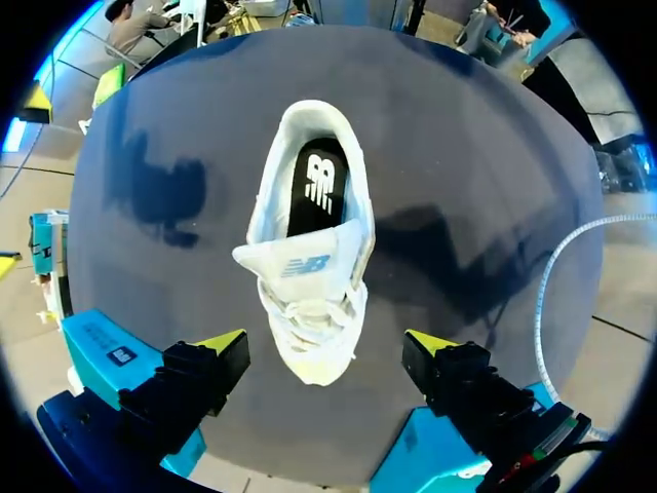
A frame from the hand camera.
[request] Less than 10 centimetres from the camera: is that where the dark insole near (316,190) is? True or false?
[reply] false
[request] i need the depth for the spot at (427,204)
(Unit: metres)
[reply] 0.243 metres
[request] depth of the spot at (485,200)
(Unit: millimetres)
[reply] 235 millimetres
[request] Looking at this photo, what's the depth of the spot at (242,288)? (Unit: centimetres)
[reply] 26.6 centimetres
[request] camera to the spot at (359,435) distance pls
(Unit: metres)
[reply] 0.269 metres
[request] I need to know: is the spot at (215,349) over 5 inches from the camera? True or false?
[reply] false
